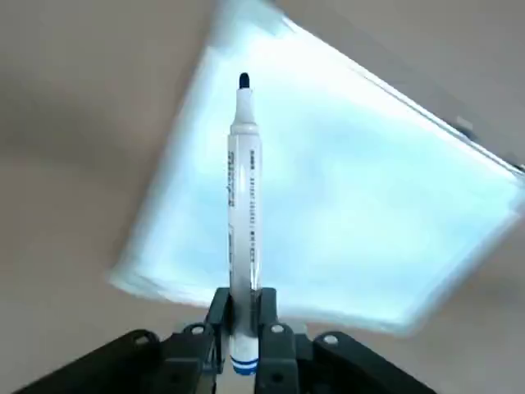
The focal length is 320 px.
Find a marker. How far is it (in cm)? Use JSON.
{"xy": [243, 213], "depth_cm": 13.8}
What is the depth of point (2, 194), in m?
0.27
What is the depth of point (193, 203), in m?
0.31
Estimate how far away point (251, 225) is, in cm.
13.9
